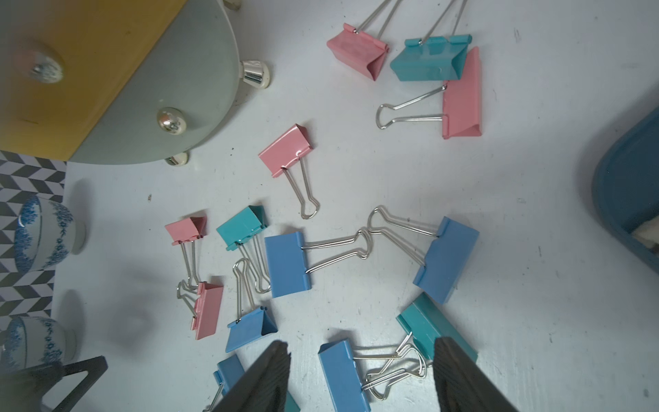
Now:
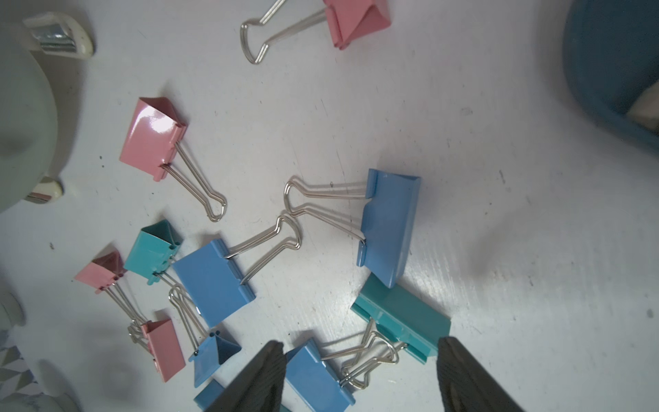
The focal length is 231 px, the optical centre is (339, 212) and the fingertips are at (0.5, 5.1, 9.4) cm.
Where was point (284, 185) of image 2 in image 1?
[371, 209]
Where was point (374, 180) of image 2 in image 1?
[445, 225]
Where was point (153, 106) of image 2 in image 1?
[300, 130]
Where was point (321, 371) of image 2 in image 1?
[350, 369]
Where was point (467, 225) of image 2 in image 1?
[507, 278]
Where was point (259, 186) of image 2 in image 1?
[350, 204]
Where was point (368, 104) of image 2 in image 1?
[453, 176]
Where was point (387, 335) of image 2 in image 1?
[421, 350]
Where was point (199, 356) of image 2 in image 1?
[240, 325]
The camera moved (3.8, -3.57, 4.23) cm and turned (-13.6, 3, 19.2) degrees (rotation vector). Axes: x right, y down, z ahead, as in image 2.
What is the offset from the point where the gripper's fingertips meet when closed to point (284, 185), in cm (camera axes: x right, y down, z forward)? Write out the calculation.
Match in image 1: (371, 209)
Lens distortion: small
Corrected for the turn = (371, 209) rotated by (13.6, -3, -19.2) degrees = (348, 145)
Parallax in x = 348 - 284 = 64 px
Pixels from centre = 348 - 339 = 9 px
Depth = (focal length · move right - pixels from centre · move ahead) / parallax = (231 · 3.8 - 9 · 4.23) / 64 = (877.8 - 38.07) / 64 = 839.73 / 64 = 13.1 cm
Right of the camera = (x - centre x) · depth / focal length = (284 - 339) · 13.1 / 231 = -3.1 cm
Down from the camera = (y - centre y) · depth / focal length = (185 - 212) · 13.1 / 231 = -1.5 cm
From the fingertips = (right, down, depth) - fingertips = (-3.1, -1.5, 13.1) - (0.5, 5.1, 9.4) = (-3.6, -6.6, 3.7) cm
Is that point where the fingertips would close? no
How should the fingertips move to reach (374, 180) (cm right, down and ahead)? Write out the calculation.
Match in image 1: (445, 225)
Lens distortion: small
Corrected for the turn = (445, 225) rotated by (13.6, -3, -19.2) degrees = (423, 137)
Parallax in x = 423 - 374 = 49 px
Pixels from centre = 423 - 339 = 84 px
Depth = (focal length · move right - pixels from centre · move ahead) / parallax = (231 · 3.8 - 84 · 4.23) / 49 = (877.8 - 355.32) / 49 = 522.48 / 49 = 10.7 cm
Right of the camera = (x - centre x) · depth / focal length = (374 - 339) · 10.7 / 231 = 1.6 cm
Down from the camera = (y - centre y) · depth / focal length = (180 - 212) · 10.7 / 231 = -1.5 cm
From the fingertips = (right, down, depth) - fingertips = (1.6, -1.5, 10.7) - (0.5, 5.1, 9.4) = (1.1, -6.6, 1.3) cm
Is that point where the fingertips would close? no
